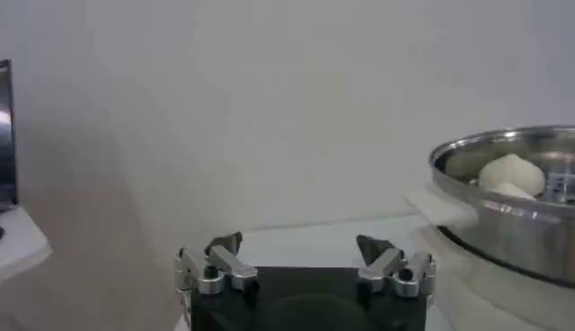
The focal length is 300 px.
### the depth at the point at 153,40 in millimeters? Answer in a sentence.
The depth of the point at 153,40 is 645 mm.

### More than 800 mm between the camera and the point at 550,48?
no

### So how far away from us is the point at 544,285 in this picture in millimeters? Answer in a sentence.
The camera is separated from the point at 544,285 by 255 mm.

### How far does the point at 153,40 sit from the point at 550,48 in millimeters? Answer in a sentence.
The segment joining the point at 550,48 and the point at 153,40 has a length of 803 mm.

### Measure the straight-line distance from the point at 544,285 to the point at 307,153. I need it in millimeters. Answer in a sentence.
The direct distance between the point at 544,285 and the point at 307,153 works out to 475 mm.

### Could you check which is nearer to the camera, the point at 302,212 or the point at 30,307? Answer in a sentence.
Of the point at 302,212 and the point at 30,307, the lower depth value goes to the point at 302,212.

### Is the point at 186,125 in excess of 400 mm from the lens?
yes

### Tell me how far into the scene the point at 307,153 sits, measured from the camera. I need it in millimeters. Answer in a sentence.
Seen from the camera, the point at 307,153 lies at a depth of 677 mm.

